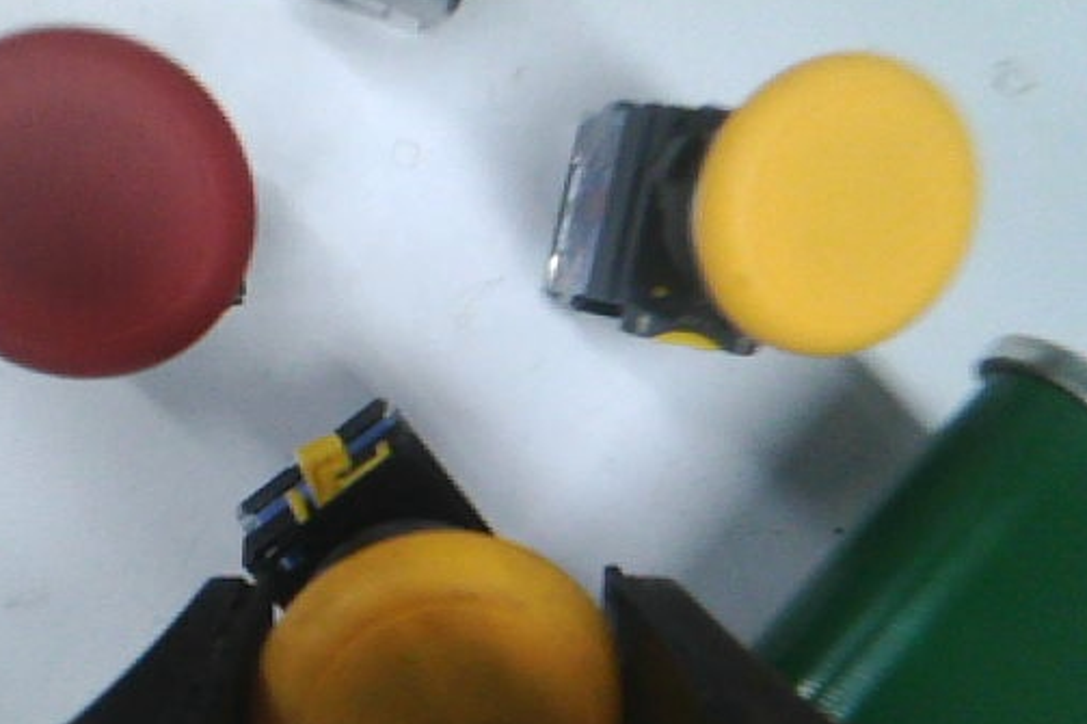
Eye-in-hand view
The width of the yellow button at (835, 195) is 4 centimetres.
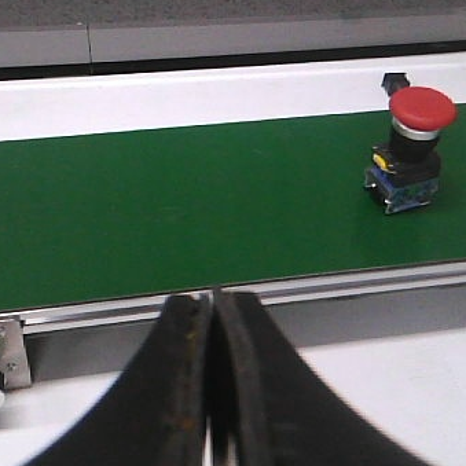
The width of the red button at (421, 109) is 4 centimetres.
